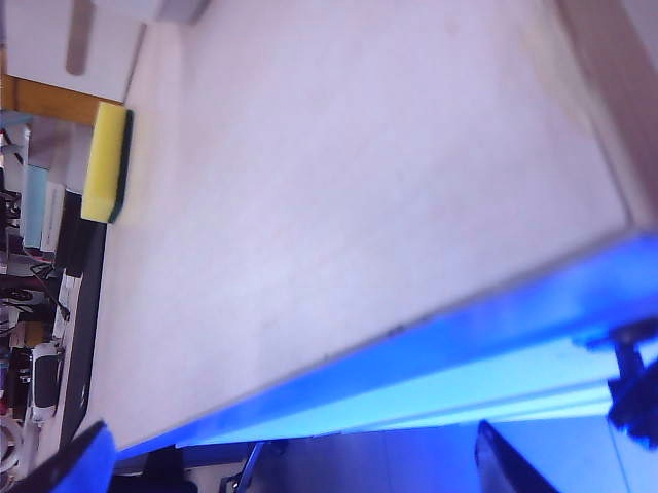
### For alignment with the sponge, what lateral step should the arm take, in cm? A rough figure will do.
left: 22

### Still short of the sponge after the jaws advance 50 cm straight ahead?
No

